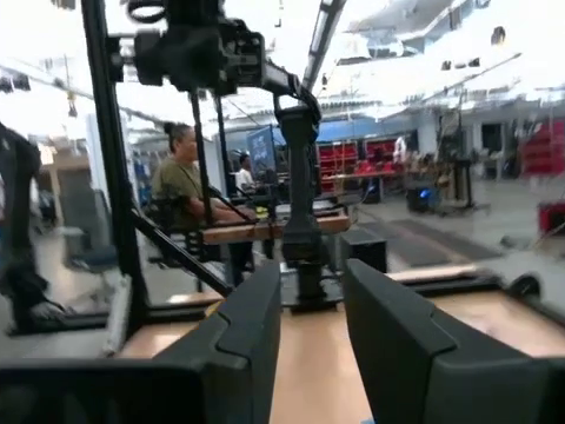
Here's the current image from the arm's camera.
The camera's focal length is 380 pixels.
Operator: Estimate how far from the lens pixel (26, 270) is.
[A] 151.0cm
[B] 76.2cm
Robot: B
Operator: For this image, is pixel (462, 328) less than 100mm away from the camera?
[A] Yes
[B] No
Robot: A
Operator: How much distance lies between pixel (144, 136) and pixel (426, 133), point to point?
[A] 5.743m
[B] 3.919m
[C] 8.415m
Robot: B
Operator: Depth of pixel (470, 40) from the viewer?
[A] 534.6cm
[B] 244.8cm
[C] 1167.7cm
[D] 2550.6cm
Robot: A
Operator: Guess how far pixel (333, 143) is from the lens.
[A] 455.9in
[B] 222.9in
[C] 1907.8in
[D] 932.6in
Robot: B
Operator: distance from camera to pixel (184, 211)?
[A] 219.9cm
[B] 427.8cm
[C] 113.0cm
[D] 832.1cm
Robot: A
